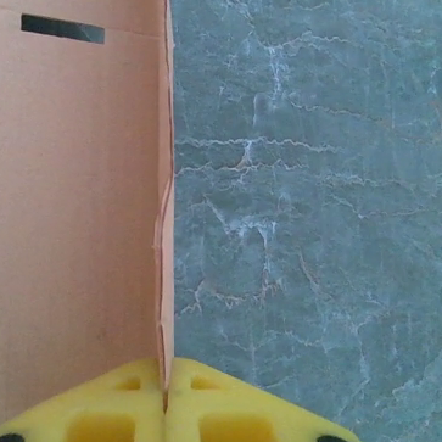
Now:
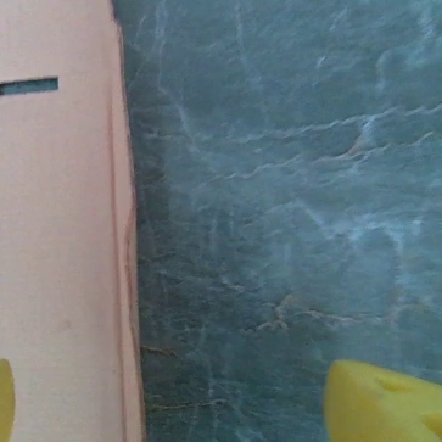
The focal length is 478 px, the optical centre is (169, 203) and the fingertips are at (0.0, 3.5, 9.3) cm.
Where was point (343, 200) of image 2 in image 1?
[235, 203]
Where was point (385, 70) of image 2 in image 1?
[257, 107]
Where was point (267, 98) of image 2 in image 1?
[187, 110]
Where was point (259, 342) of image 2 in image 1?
[183, 324]
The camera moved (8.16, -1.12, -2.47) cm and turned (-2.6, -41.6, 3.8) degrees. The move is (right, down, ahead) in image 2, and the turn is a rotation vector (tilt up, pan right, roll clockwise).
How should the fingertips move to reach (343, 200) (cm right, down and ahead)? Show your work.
Match in image 1: (235, 203)
Lens distortion: small
Corrected for the turn = (235, 203) rotated by (2.6, 41.6, -3.8) degrees = (727, 151)
Parallax in x = 727 - 343 = 384 px
Pixels from centre = 727 - 169 = 558 px
Depth = (focal length * move right - pixels from centre * move ahead) / parallax = (478 * 8.16 - 558 * (-2.47)) / 384 = (3900.48 - (-1378.26)) / 384 = 5278.74 / 384 = 13.7 cm
Right of the camera = (x - centre x) * depth / focal length = (343 - 169) * 13.7 / 478 = 5.0 cm
Down from the camera = (y - centre y) * depth / focal length = (200 - 203) * 13.7 / 478 = -0.1 cm
From the fingertips = (right, down, depth) - fingertips = (5.0, -0.1, 13.7) - (0.0, 3.5, 9.3) = (5.0, -3.6, 4.4) cm
Would closing now pinch that exact spot? no
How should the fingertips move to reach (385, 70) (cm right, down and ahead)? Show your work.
Match in image 1: (257, 107)
Lens distortion: small
Corrected for the turn = (257, 107) rotated by (2.6, 41.6, -3.8) degrees = (772, -7)
Parallax in x = 772 - 385 = 387 px
Pixels from centre = 772 - 169 = 603 px
Depth = (focal length * move right - pixels from centre * move ahead) / parallax = (478 * 8.16 - 603 * (-2.47)) / 387 = (3900.48 - (-1489.41)) / 387 = 5389.89 / 387 = 13.9 cm
Right of the camera = (x - centre x) * depth / focal length = (385 - 169) * 13.9 / 478 = 6.3 cm
Down from the camera = (y - centre y) * depth / focal length = (70 - 203) * 13.9 / 478 = -3.9 cm
From the fingertips = (right, down, depth) - fingertips = (6.3, -3.9, 13.9) - (0.0, 3.5, 9.3) = (6.3, -7.4, 4.6) cm
Would closing now pinch that exact spot? no
